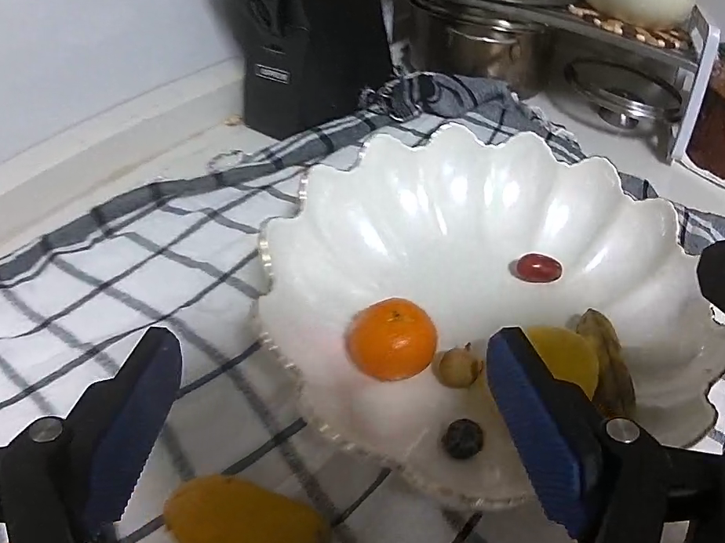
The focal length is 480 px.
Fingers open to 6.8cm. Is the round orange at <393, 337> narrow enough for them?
yes
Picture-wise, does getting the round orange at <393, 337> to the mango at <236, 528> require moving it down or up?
down
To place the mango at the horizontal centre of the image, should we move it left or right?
right
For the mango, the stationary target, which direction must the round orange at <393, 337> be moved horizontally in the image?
left
